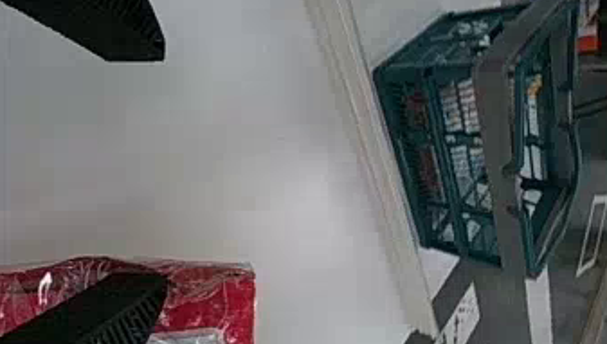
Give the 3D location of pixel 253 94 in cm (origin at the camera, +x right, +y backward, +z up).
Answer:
(-4.6, -35.7, 7.1)

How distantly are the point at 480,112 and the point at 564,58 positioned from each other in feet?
0.707

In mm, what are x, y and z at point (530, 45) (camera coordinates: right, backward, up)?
(230, -387, 128)

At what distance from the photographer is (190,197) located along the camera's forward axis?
1.084 feet

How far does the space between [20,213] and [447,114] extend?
0.402 metres

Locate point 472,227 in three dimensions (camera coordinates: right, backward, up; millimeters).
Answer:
(225, -513, -74)

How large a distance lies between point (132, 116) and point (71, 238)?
0.314ft

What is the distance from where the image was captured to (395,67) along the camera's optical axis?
0.451m

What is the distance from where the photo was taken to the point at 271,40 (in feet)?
1.190

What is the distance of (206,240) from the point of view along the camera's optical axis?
0.345 meters

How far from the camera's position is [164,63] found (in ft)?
0.992

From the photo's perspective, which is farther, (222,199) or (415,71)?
(415,71)

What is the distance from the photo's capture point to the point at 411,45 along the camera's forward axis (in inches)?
19.72

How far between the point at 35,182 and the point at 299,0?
0.272 metres

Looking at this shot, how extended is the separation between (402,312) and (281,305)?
0.243m

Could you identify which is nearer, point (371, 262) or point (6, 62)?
point (6, 62)

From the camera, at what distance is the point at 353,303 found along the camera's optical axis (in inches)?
19.49

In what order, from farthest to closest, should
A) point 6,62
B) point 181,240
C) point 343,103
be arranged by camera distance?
point 343,103, point 181,240, point 6,62

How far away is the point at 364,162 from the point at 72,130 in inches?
11.79

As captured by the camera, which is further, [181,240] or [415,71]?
[415,71]

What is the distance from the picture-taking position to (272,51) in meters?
0.365

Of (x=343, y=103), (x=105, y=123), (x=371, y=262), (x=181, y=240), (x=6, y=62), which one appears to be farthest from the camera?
(x=371, y=262)

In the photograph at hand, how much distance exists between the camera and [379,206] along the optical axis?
19.05 inches
